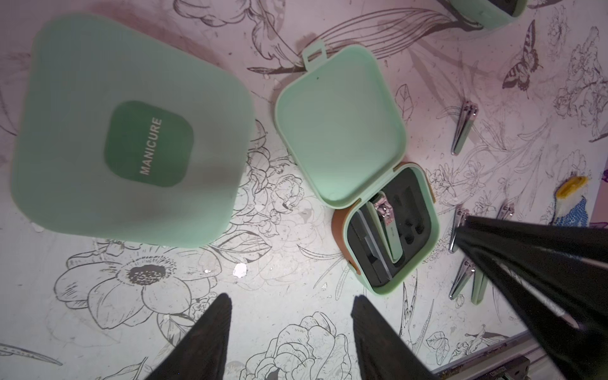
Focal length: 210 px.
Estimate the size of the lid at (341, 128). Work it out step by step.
True size ≈ 13.1 cm
Opposite edges: (306, 48), (371, 195)
Apparent size = √((371 - 306)² + (195 - 48)²) = 161 px
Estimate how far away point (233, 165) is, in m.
0.138
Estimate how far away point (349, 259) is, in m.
0.208
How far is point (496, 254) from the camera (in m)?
0.117
